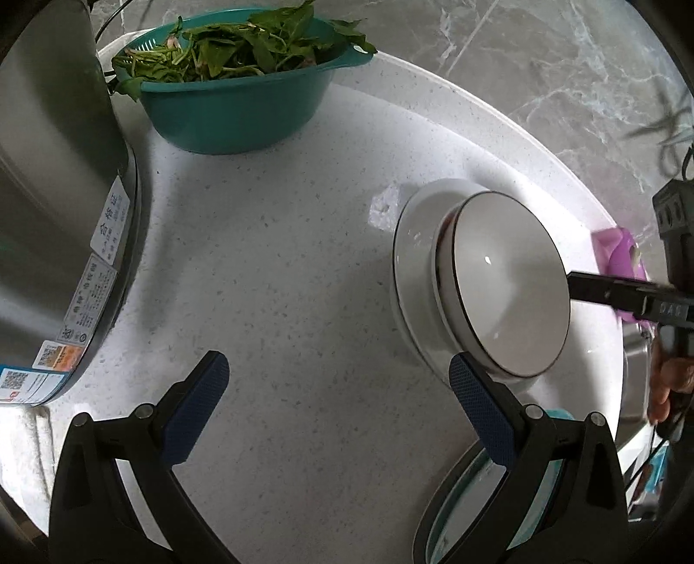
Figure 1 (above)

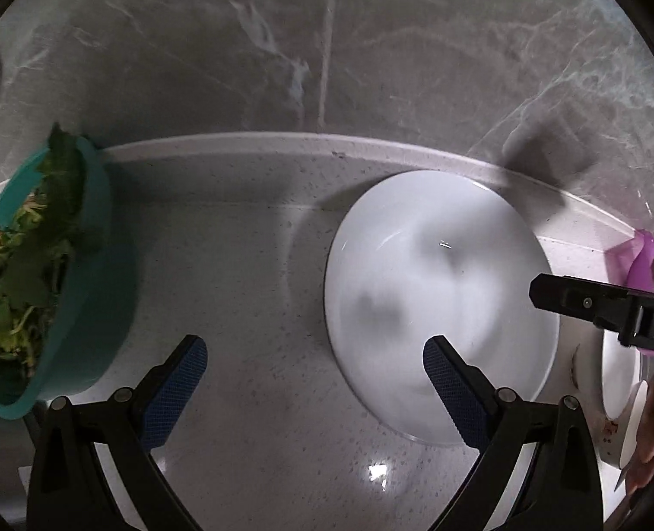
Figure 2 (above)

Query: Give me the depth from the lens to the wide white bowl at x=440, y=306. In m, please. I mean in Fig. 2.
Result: 0.214 m
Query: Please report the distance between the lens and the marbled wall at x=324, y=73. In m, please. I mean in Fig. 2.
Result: 0.135 m
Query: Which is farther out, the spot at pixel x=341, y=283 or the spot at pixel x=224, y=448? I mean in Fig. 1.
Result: The spot at pixel x=341, y=283
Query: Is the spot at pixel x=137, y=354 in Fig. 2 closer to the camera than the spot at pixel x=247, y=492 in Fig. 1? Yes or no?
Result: No
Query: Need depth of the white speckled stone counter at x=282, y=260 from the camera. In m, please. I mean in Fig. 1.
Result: 0.193 m
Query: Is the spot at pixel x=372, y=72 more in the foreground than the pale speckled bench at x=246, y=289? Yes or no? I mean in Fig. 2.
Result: Yes
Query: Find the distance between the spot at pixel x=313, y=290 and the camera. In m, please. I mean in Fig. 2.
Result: 0.205 m
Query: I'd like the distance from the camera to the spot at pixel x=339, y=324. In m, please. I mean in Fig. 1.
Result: 0.190 m
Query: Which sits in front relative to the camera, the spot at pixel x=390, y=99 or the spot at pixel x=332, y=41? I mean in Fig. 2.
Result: The spot at pixel x=332, y=41
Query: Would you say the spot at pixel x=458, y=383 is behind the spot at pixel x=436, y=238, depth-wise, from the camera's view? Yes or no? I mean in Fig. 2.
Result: No
